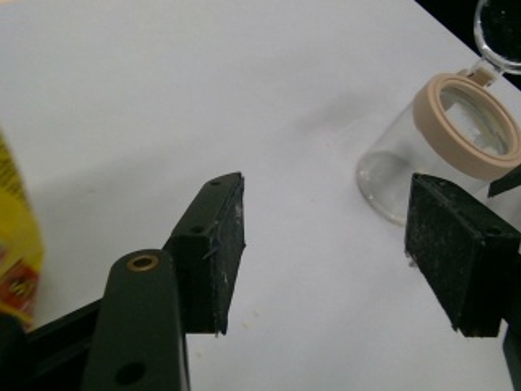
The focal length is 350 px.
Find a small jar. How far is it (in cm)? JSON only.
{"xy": [453, 139], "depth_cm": 21.0}
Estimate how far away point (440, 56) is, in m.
0.452
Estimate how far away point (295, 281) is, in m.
0.227
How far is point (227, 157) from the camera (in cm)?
25.5
